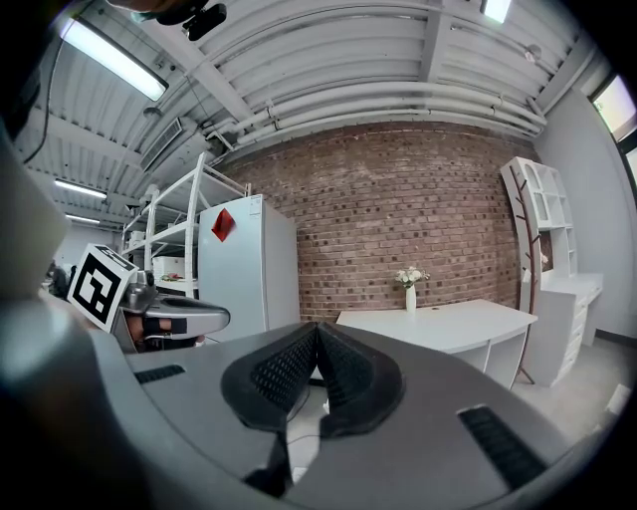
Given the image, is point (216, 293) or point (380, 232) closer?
point (216, 293)

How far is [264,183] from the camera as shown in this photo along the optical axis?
1508mm

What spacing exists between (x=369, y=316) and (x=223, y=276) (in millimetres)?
1000

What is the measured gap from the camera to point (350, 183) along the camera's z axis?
1.27m

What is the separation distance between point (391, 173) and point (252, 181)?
4.804 feet

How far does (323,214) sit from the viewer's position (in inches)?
51.32

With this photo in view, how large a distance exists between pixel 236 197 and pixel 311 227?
91.7cm

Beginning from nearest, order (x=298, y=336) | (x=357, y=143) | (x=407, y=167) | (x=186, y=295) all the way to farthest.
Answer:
(x=298, y=336)
(x=186, y=295)
(x=407, y=167)
(x=357, y=143)

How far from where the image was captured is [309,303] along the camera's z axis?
1.26m

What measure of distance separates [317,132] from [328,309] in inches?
71.29

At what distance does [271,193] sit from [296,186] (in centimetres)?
28.1

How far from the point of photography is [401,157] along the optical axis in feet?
3.85

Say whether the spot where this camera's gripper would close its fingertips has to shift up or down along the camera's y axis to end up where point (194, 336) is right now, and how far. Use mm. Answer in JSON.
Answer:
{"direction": "down", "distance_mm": 46}

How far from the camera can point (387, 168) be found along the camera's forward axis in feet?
3.93

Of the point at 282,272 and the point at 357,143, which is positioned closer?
the point at 282,272

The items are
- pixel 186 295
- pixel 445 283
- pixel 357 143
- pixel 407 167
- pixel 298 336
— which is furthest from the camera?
pixel 357 143

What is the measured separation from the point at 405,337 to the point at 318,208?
3.767 ft

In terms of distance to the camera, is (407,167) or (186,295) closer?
(186,295)

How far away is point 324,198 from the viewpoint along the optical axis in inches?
51.78

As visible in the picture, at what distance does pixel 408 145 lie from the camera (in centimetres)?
116.3

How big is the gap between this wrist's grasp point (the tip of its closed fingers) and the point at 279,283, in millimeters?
842

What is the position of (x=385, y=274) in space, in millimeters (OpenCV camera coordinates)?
(521, 186, 1133)

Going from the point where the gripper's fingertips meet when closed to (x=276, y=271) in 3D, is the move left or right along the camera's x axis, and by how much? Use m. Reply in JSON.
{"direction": "left", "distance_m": 0.253}

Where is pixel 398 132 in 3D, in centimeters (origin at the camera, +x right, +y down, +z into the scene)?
(79.9, -119.9, 119.8)

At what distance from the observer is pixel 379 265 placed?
1.15 metres

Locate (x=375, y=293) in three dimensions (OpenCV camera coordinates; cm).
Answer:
(44.5, 33.8, 113.9)

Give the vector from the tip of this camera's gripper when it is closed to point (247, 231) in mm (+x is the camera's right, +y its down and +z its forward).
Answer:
(-375, -155, 640)
